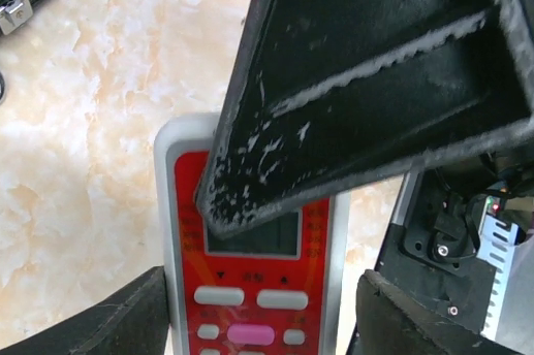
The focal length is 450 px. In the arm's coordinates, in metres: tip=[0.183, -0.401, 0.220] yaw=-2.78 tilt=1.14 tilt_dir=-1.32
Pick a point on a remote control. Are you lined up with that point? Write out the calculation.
Remote control: pixel (254, 282)
Going straight down, the gripper lands at: (260, 280)
Gap right in the picture ≈ -0.006 m
Gap up in the picture ≈ -0.003 m
Picture right, in the arm's axes = (cos(yaw), sin(yaw)) = (cos(-2.78), sin(-2.78)) = (-0.935, -0.354)
Picture up, in the arm's axes = (-sin(yaw), cos(yaw)) = (0.354, -0.935)
Move = gap right × picture right + gap up × picture up = -0.006 × (-0.935, -0.354) + (-0.003) × (0.354, -0.935) = (0.005, 0.005) m
Target = tip + move = (0.183, -0.401) + (0.005, 0.005) = (0.188, -0.396) m
Distance to move = √(0.005² + 0.005²) = 0.007 m
Lined up (within 0.02 m)? 0.007 < 0.02, so yes
